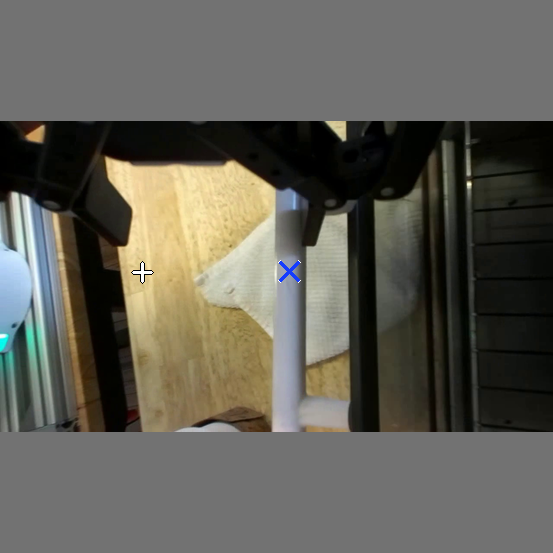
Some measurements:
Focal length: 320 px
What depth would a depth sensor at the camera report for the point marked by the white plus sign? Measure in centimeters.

41.8

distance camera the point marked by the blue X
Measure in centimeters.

15.4

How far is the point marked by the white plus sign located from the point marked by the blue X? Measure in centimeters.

32.0

